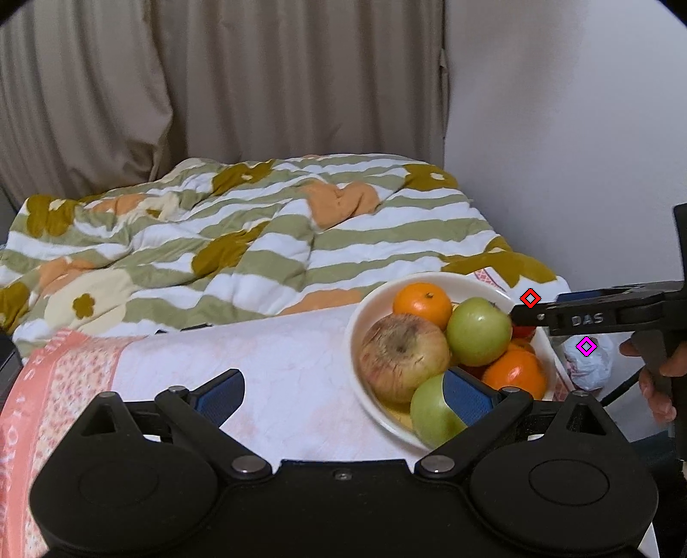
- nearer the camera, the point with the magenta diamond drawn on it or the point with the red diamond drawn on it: the point with the red diamond drawn on it
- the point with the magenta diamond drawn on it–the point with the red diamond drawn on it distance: 30.7 centimetres
